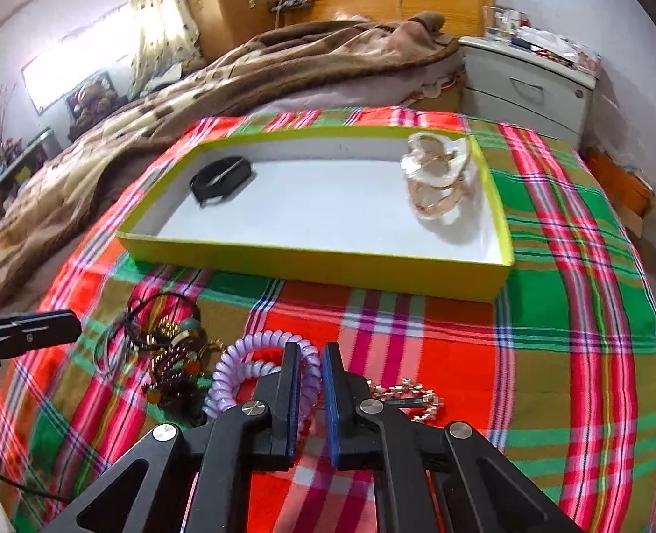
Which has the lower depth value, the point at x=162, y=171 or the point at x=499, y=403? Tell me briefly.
Closer: the point at x=499, y=403

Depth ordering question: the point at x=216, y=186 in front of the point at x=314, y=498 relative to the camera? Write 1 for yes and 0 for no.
0

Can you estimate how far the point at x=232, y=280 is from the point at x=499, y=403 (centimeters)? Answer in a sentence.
They're about 17.3 cm apart.

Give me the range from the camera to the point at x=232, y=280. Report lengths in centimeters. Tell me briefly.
Approximately 18.1 cm.

